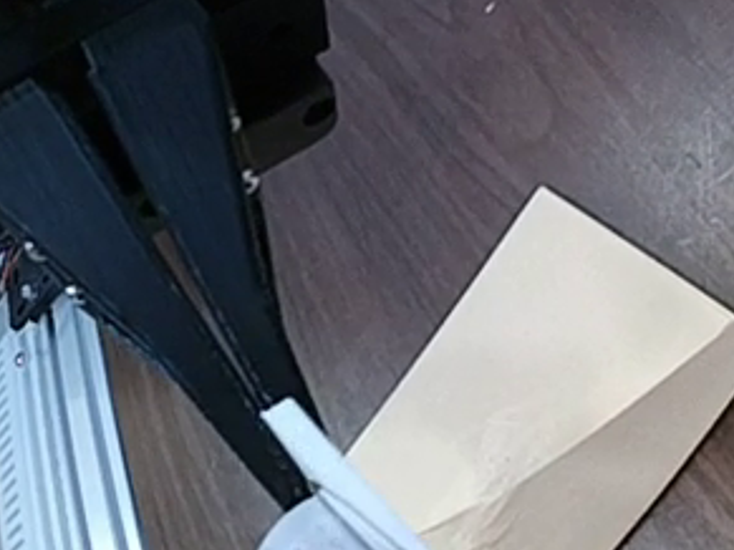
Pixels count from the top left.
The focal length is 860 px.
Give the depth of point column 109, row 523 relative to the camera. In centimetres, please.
42.2 centimetres
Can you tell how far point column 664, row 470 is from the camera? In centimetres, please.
24.9 centimetres
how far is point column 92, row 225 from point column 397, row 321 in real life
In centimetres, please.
23.2 centimetres
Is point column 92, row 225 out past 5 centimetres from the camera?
Yes
